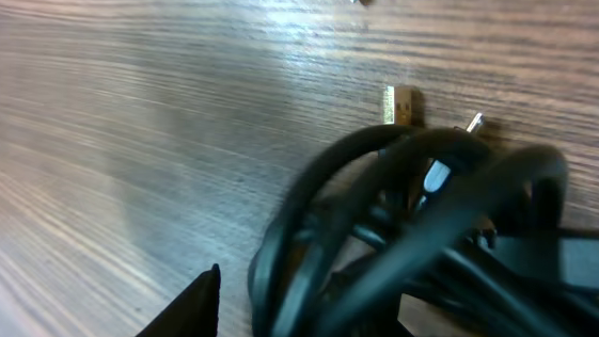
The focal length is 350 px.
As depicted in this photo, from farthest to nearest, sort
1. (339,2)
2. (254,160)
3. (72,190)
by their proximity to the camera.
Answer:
(72,190) → (254,160) → (339,2)

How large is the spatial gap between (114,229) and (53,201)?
6.8 cm

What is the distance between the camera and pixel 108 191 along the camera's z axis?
202 mm

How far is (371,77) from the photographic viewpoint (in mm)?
122

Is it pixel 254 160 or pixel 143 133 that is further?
pixel 143 133

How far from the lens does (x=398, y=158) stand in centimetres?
9.1

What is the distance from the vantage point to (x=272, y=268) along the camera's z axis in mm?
86

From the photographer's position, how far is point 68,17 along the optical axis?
19.1 centimetres

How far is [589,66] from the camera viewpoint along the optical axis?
9.6 cm

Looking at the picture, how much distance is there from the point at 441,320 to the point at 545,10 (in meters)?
0.103

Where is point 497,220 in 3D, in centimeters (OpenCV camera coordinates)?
(4.9, 1.3, 8.9)

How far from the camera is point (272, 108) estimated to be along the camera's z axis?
0.463 feet

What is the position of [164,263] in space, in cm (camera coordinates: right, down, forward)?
(-7.5, 5.3, 19.0)

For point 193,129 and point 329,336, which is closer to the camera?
point 329,336

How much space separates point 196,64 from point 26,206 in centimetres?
20.8

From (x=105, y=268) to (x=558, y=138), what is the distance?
24.3cm

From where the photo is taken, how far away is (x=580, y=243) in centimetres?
7.1

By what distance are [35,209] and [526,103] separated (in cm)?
30.6

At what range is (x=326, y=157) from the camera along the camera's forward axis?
0.431ft

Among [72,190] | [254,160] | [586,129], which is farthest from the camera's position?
[72,190]

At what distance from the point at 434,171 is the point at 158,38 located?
139mm

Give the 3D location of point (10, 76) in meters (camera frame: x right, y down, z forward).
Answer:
(-0.207, -0.066, 0.232)

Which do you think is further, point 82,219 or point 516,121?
point 82,219
